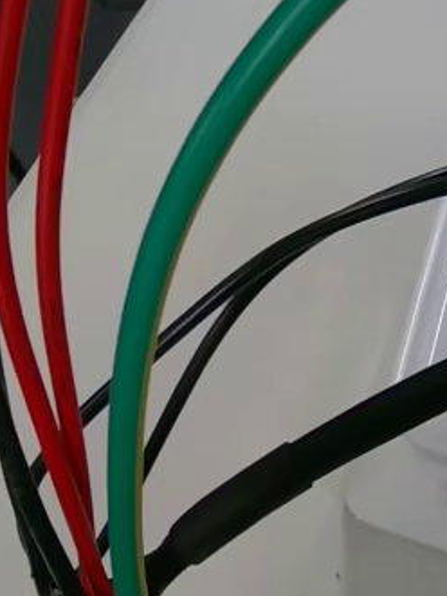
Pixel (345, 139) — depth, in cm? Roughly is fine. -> approximately 49 centimetres
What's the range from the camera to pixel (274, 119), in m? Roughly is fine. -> approximately 0.50 metres
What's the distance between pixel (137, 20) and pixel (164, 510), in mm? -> approximately 395 millimetres
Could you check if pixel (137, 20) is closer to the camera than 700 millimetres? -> yes
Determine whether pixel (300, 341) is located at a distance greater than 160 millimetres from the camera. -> yes
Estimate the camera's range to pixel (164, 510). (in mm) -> approximately 338 millimetres
